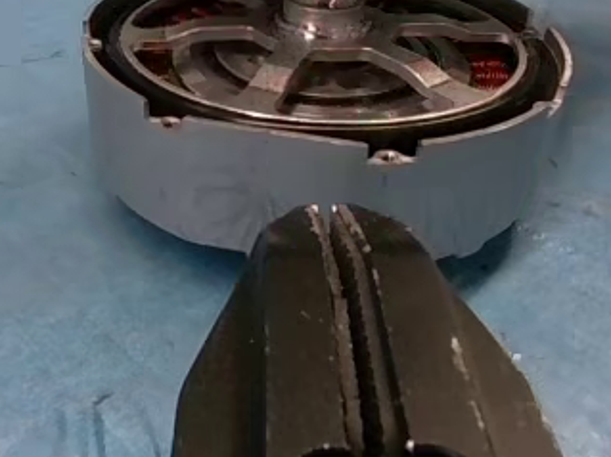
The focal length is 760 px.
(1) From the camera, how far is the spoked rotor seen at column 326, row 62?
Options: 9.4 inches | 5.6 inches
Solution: 5.6 inches
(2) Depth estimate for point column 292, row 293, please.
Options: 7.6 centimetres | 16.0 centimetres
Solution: 7.6 centimetres
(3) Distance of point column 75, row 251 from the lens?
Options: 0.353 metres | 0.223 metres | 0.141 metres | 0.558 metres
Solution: 0.141 metres
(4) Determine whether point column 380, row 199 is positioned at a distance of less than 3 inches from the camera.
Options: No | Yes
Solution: No
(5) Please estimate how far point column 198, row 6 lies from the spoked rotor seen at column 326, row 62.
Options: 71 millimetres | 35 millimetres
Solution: 35 millimetres
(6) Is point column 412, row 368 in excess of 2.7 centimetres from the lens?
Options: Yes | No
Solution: Yes
